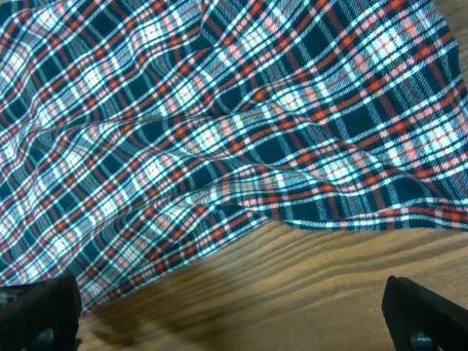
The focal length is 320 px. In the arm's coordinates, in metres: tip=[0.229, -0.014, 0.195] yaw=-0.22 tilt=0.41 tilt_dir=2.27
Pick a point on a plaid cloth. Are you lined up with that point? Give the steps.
Plaid cloth: at (154, 123)
Going straight down, the gripper lands at: (312, 178)
Offset right in the image ≈ -0.149 m
Offset up in the image ≈ 0.044 m
Image right, in the arm's axes = (cos(yaw), sin(yaw)) = (cos(-0.22), sin(-0.22)) = (0.976, -0.218)
Image up, in the arm's axes = (-sin(yaw), cos(yaw)) = (0.218, 0.976)
Move = offset right × image right + offset up × image up = -0.149 × (0.976, -0.218) + 0.044 × (0.218, 0.976) = (-0.136, 0.075) m
Target = tip + move = (0.229, -0.014) + (-0.136, 0.075) = (0.093, 0.061) m
Distance to move = √((-0.136)² + 0.075²) = 0.155 m
Lined up (within 0.02 m)? 0.155 ≥ 0.02, so no
